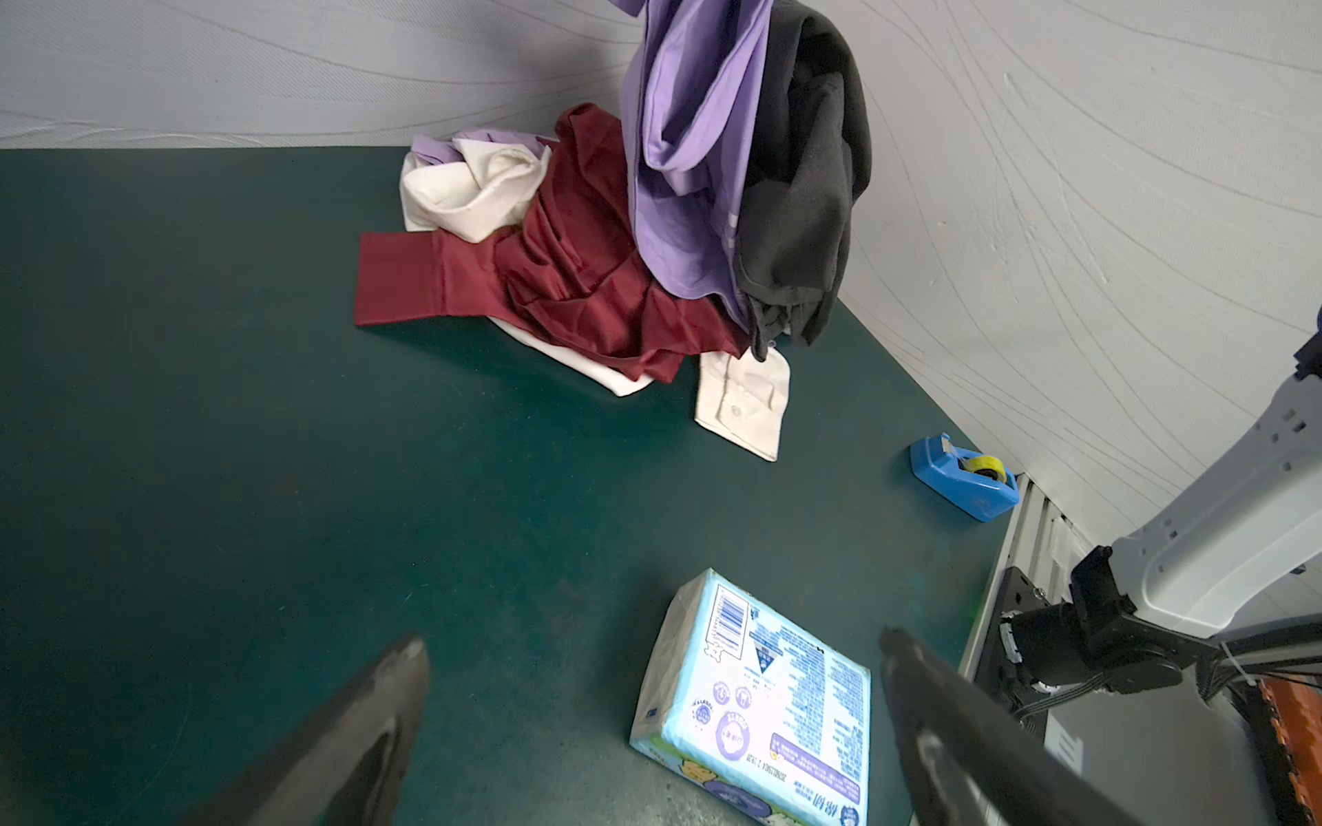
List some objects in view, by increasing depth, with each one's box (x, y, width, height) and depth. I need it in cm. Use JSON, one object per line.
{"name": "white blue tissue pack", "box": [630, 569, 241, 257], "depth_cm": 27.2}
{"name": "dark gray garment", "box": [734, 0, 137, 360], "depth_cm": 31.6}
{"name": "purple garment", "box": [621, 0, 152, 324], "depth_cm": 32.1}
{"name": "white garment", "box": [400, 139, 151, 104], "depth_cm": 39.1}
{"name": "dark red garment", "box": [355, 104, 393, 278], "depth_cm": 39.4}
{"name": "purple garment", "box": [410, 129, 144, 36], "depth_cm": 41.1}
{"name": "white garment", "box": [490, 318, 163, 78], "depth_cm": 42.4}
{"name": "white garment", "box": [695, 347, 95, 115], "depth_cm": 49.6}
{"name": "blue tape dispenser", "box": [910, 433, 110, 89], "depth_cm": 56.2}

